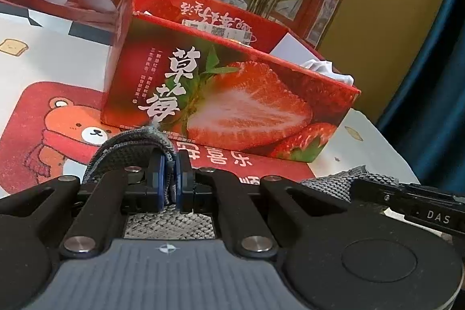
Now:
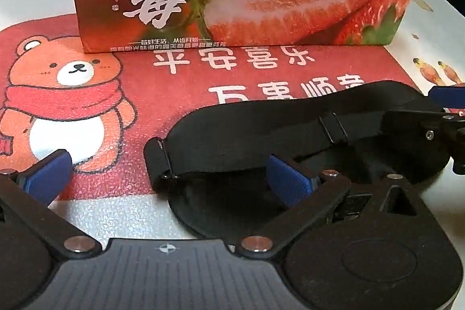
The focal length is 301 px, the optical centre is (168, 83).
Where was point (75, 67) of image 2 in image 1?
[94, 131]
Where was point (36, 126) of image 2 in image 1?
[67, 163]
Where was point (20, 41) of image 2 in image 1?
[51, 97]
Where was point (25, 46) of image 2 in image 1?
[56, 103]
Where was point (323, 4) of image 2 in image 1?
[266, 129]
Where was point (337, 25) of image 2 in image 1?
[273, 144]
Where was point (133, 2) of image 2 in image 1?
[147, 101]
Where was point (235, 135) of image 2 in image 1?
hidden
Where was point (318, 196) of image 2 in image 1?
on the gripper
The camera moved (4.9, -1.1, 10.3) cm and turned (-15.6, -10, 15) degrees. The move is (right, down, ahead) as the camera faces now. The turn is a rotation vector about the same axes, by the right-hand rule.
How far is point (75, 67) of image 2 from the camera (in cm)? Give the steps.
In image 1: (94, 131)
Lens distortion: small
Corrected for the turn = (94, 131) rotated by (15.6, 10, -15) degrees = (152, 59)
Disparity in x = 152 − 75 = 77 px
Pixels from centre = 152 − 168 = -16 px
Depth = (focal length × move right − pixels from centre × move ahead) / disparity = (301 × 4.9 − (-16) × 10.3) / 77 = (1474.9 − (-164.8)) / 77 = 1639.7 / 77 = 21.3 cm
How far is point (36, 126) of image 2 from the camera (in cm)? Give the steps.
In image 1: (67, 163)
Lens distortion: too large to triangulate
Estimated depth ≈ 17.0 cm
